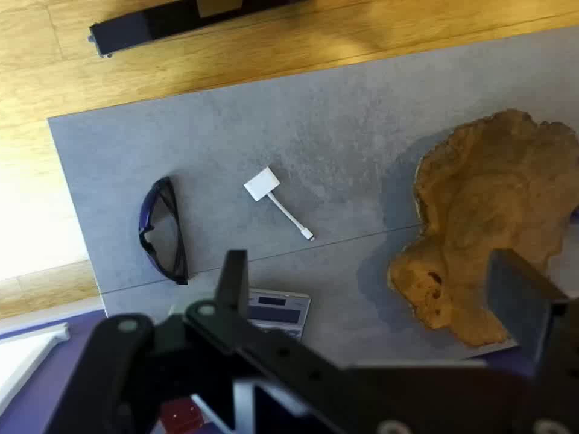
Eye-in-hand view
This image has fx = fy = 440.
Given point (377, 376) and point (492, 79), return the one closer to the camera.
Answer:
point (377, 376)
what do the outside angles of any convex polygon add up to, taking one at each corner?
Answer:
they always add up to 360 degrees.
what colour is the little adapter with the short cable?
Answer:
white
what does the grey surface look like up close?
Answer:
it's mottled with cloudy lighter and darker patches, a bit like concrete.
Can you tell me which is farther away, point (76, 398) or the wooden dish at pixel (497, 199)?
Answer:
the wooden dish at pixel (497, 199)
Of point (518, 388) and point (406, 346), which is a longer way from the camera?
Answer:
point (406, 346)
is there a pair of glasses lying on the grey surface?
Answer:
yes, there is
